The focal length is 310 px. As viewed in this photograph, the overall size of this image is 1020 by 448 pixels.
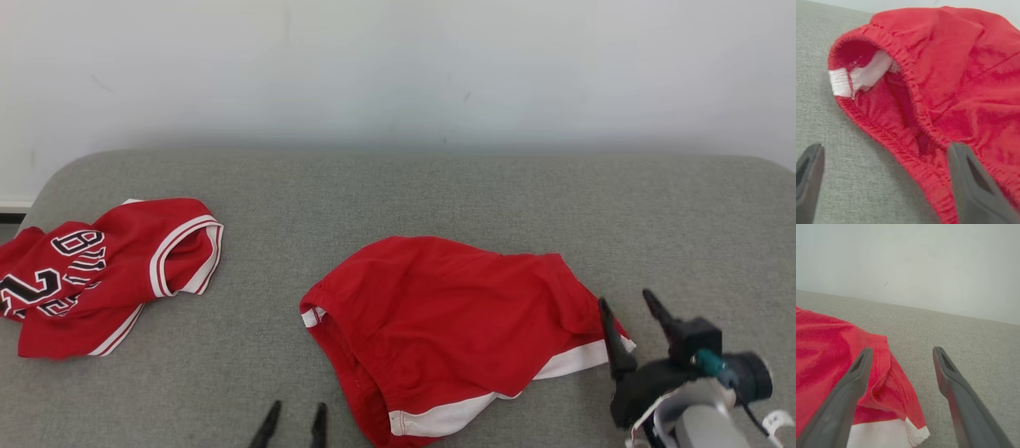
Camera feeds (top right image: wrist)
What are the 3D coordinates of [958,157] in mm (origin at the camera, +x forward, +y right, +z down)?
(99, 16, 15)

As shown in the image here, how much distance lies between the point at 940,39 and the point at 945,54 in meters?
0.011

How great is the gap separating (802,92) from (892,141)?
8.1cm

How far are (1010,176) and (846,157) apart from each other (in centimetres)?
10.3

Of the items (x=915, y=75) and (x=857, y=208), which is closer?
(x=857, y=208)

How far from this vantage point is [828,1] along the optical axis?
0.592 metres

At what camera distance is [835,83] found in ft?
0.692

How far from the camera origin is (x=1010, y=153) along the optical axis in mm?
207

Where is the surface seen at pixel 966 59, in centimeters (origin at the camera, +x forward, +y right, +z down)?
(24.5, 4.4, -3.9)

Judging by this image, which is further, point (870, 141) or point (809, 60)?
point (809, 60)

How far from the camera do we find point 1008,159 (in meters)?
0.204

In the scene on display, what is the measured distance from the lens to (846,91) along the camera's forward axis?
0.213m

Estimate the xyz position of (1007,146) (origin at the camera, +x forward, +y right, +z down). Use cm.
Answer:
(20.9, 6.6, 2.4)

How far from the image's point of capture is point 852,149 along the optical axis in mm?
199

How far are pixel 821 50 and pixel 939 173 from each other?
6.75 inches

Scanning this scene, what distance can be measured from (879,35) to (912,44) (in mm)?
24

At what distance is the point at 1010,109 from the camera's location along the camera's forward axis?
0.215m

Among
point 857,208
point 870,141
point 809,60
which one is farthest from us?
point 809,60

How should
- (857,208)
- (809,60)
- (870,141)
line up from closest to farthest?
1. (857,208)
2. (870,141)
3. (809,60)

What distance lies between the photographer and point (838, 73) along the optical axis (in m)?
0.212

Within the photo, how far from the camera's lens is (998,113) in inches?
8.49

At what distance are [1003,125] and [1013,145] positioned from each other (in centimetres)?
1.6
